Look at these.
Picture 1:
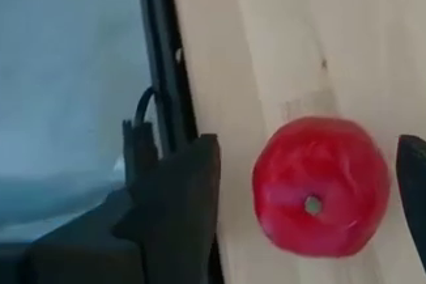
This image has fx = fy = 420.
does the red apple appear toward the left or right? right
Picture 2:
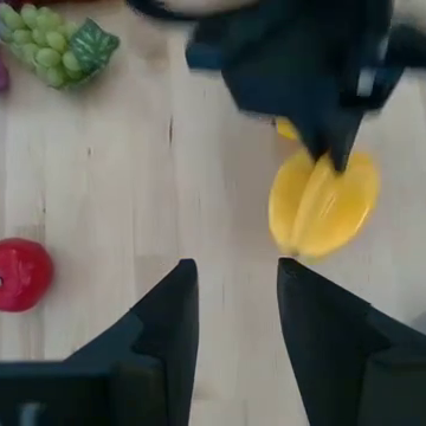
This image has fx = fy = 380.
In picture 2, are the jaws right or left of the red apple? right
